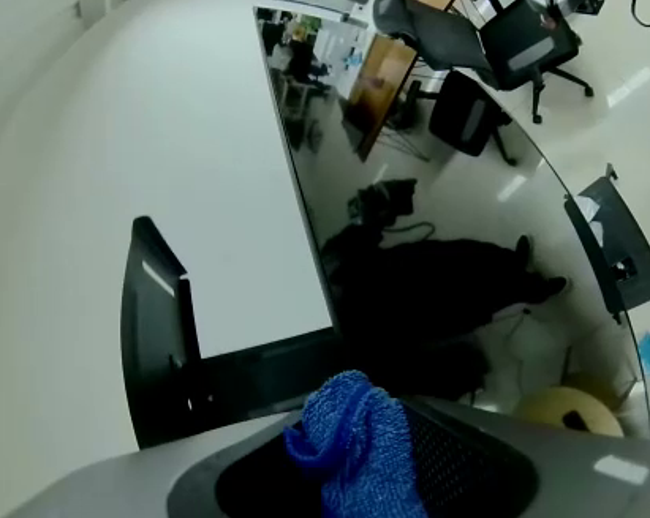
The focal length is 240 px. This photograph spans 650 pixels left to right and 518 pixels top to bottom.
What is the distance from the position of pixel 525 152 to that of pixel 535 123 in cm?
21.7

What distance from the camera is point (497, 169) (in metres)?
1.414

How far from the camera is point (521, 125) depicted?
4.066ft

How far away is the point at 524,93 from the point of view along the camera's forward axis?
117.4 centimetres

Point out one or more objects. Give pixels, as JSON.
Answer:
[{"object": "cloth", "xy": [362, 495]}]

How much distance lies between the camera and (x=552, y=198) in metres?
1.088

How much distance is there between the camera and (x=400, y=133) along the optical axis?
222.1 cm

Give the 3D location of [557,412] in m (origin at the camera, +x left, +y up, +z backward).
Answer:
(-0.950, -0.620, -0.593)

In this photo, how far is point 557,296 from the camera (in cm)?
102.1

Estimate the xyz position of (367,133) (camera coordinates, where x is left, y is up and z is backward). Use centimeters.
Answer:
(-30.3, 94.9, -168.7)

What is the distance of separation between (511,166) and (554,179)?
309mm

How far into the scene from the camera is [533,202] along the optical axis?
1.197 meters

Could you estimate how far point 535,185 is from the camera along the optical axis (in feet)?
3.882

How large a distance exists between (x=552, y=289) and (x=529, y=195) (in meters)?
0.631

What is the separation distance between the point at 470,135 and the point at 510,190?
0.598m
